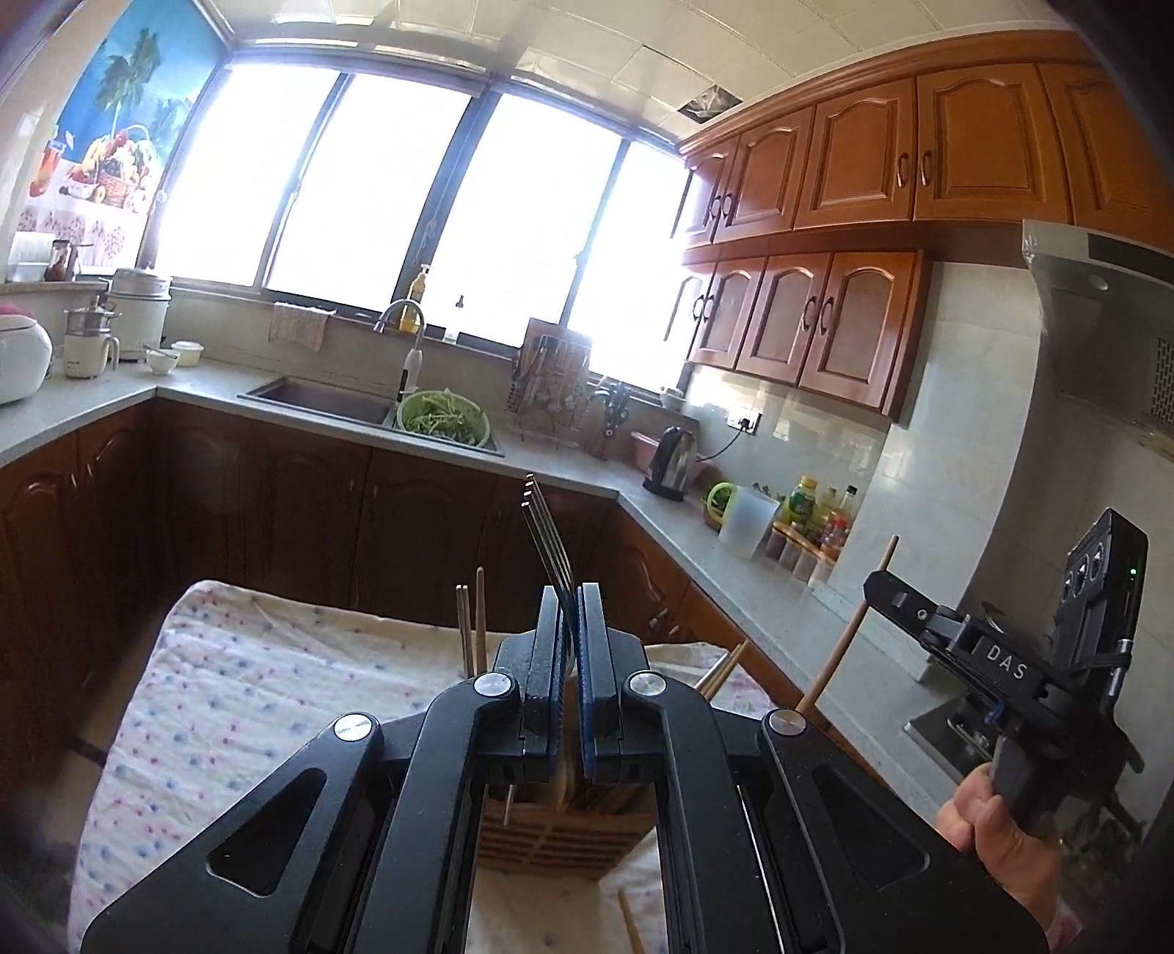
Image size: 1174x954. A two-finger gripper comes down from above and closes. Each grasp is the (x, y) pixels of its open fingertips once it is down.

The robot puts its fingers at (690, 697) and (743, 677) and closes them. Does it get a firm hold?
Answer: Yes

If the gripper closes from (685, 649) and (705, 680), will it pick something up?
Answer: No

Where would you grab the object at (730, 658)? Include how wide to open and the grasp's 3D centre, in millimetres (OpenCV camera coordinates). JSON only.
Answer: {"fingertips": [[696, 669], [734, 699]], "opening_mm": 37, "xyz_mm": [107, 143, 286]}

